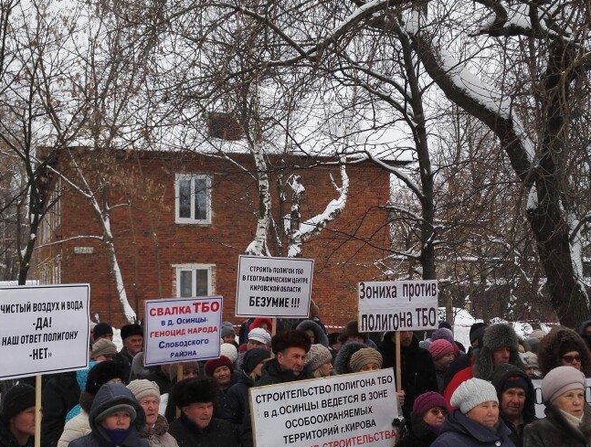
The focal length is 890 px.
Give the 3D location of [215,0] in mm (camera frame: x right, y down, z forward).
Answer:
(-772, -2130, 8560)

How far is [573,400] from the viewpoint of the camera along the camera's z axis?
5130 mm

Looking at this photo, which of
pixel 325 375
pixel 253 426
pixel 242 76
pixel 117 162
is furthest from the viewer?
pixel 117 162

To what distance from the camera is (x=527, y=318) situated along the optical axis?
374 inches

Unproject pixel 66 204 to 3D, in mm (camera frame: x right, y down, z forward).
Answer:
(-7024, -581, 27027)

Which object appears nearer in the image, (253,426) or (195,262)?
(253,426)

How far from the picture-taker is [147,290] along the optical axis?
30089 millimetres

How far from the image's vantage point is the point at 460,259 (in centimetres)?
1089

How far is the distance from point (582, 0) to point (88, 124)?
5878 mm

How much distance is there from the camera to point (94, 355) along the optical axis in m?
8.15

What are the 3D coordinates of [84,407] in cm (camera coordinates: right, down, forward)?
(-132, 115, 549)

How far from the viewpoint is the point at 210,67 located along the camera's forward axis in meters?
8.84

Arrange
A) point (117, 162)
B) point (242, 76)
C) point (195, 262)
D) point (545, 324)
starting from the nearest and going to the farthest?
point (242, 76), point (545, 324), point (117, 162), point (195, 262)

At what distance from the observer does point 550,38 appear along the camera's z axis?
7.83 meters

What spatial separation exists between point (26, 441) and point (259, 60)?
5.19 meters

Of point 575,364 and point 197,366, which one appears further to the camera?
point 197,366

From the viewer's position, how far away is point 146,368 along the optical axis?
8.34m

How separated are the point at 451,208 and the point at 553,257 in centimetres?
152

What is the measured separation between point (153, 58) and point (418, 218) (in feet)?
17.3

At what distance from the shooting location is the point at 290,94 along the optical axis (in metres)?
9.37

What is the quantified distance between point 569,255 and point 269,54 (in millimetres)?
3819

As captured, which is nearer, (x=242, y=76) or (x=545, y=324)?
(x=242, y=76)

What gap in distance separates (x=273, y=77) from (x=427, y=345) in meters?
3.21
